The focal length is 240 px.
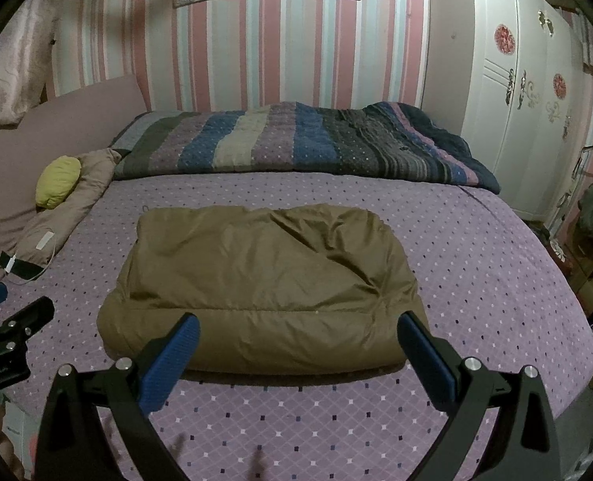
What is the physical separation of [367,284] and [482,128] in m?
1.54

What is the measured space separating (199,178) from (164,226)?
537mm

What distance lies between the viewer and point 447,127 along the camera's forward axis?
1.26 meters

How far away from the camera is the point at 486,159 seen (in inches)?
48.22

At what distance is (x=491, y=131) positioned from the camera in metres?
1.09

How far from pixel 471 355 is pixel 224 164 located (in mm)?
951

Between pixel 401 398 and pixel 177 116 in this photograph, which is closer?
pixel 401 398

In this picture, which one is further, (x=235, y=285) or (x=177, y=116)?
(x=177, y=116)

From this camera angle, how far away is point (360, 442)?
245 mm

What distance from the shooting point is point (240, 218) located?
0.37 m

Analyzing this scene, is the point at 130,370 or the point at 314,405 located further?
the point at 314,405

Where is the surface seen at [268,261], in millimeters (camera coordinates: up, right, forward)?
(-28, -38, 323)

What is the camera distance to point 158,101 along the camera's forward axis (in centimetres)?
151.1

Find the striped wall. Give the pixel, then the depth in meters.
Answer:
[280, 50], 1.339 meters

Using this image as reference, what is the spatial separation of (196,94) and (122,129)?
63.0 cm

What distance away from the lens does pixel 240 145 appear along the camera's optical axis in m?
0.90

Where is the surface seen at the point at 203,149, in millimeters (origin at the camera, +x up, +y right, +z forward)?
(378, -382, 908)

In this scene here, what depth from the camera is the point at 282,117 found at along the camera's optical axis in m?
1.25
